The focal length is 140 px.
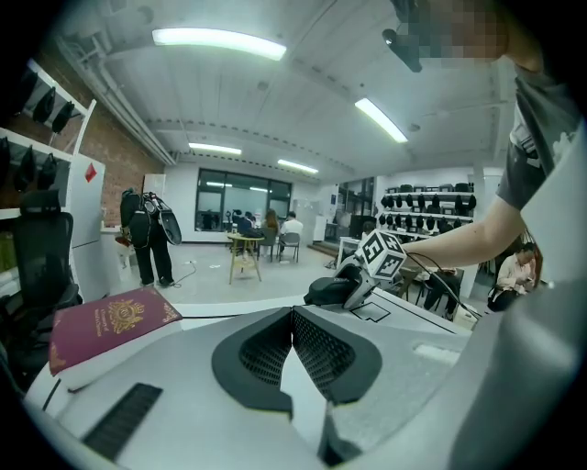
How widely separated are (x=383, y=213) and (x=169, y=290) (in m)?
4.156

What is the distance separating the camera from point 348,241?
2.639 meters

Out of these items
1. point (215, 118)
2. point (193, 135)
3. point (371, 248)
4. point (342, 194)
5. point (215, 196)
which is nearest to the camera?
point (371, 248)

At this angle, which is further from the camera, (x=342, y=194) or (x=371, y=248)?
(x=342, y=194)

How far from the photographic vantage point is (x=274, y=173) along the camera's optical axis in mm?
4914

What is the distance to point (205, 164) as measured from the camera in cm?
385.1

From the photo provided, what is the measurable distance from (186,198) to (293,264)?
3965 millimetres

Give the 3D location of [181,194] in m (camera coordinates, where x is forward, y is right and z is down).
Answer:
(3.637, -3.562, -1.321)

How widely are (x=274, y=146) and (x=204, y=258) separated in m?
3.082

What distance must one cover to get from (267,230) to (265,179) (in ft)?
9.438

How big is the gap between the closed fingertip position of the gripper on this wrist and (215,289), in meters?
2.062

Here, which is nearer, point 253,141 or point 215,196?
point 253,141

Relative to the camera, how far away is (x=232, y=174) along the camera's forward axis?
435.7cm

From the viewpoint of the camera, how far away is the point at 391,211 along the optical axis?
271.4 centimetres

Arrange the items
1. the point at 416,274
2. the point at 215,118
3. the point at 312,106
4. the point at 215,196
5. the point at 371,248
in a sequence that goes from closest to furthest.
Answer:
1. the point at 371,248
2. the point at 416,274
3. the point at 312,106
4. the point at 215,118
5. the point at 215,196

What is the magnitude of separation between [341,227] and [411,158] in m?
3.289

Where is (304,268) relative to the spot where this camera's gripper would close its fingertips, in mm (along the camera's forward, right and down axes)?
(2922, 248, 688)

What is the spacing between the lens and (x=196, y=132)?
2140mm

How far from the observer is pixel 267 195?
5.002m

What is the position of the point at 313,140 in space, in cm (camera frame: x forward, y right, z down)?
(280.6, 47.5, -217.4)

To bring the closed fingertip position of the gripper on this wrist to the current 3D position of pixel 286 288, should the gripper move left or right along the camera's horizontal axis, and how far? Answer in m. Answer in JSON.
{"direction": "left", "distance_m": 0.099}

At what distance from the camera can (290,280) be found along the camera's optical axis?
2.366 m

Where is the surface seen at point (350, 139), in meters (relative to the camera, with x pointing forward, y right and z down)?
(2.516, 1.258, -2.062)

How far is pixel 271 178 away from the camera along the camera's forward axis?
194.09 inches

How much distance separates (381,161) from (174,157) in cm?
595.3

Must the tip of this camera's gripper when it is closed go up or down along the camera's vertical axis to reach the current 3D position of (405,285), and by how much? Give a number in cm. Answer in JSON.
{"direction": "down", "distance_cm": 47.2}

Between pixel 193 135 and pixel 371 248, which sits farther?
pixel 193 135
